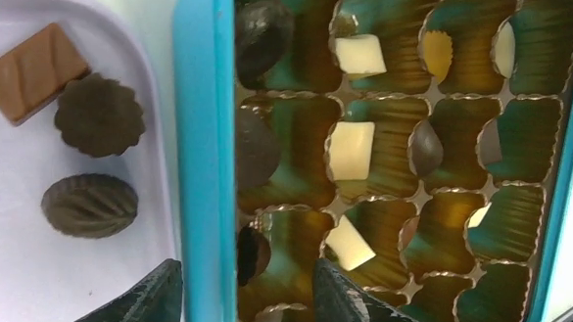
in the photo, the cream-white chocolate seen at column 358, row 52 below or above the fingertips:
Above.
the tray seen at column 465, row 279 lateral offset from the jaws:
Right: 11.1 centimeters.
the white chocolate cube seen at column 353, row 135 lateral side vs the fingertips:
Right.
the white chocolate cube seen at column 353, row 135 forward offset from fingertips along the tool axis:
6.8 centimeters.
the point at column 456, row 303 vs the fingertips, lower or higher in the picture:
Lower.
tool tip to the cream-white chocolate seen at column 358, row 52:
10.1 centimeters.
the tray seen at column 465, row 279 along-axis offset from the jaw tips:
2.8 centimeters.
